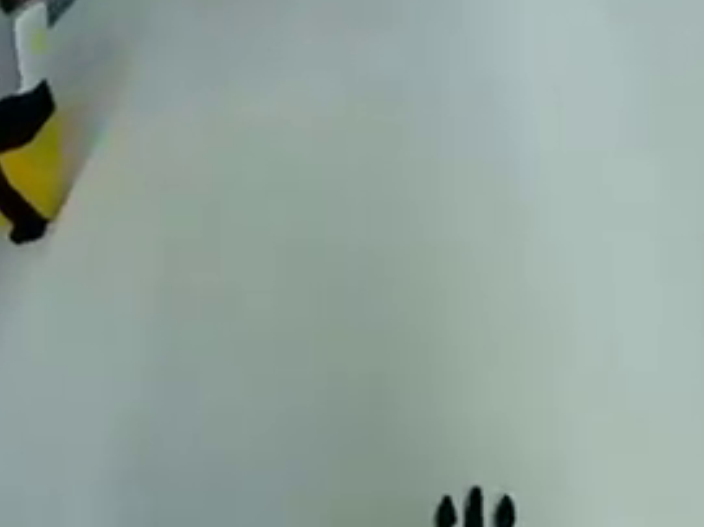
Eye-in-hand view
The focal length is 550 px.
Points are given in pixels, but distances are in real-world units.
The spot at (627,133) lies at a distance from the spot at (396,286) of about 10.6 centimetres.
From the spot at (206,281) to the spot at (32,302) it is 8.9 centimetres.
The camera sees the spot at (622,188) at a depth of 16.8 centimetres.
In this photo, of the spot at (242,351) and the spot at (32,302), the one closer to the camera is the spot at (242,351).
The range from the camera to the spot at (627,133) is 18.2 centimetres.
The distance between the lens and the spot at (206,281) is 18.3 centimetres.
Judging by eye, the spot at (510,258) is 16.1 centimetres from the camera.
